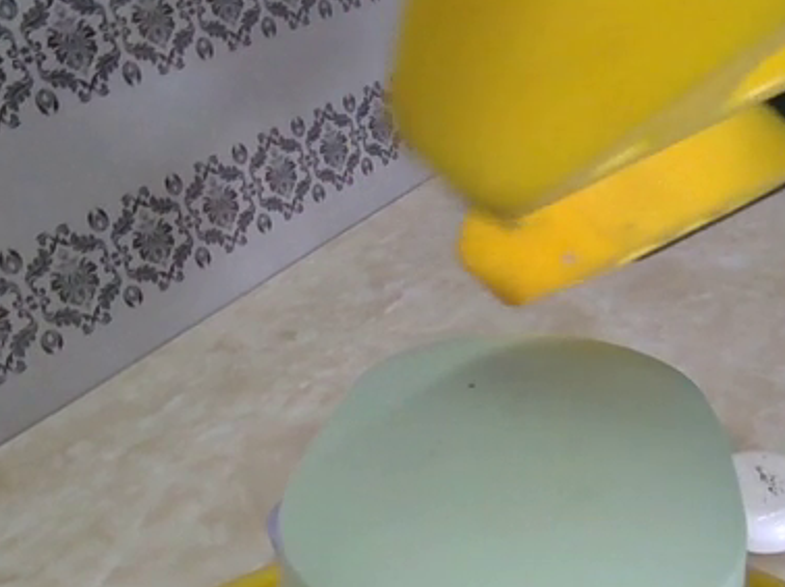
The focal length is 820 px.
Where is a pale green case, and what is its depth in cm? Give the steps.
Location: (513, 575)
Endpoints: (279, 569), (746, 569)
Size in the image = 746 - 279 = 467 px
Real size: about 3.9 cm
Depth = focal length * real size / size in the image = 820 * 3.9 / 467 = 6.8 cm
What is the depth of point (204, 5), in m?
0.559
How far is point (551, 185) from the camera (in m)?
0.062
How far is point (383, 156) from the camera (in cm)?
72.9
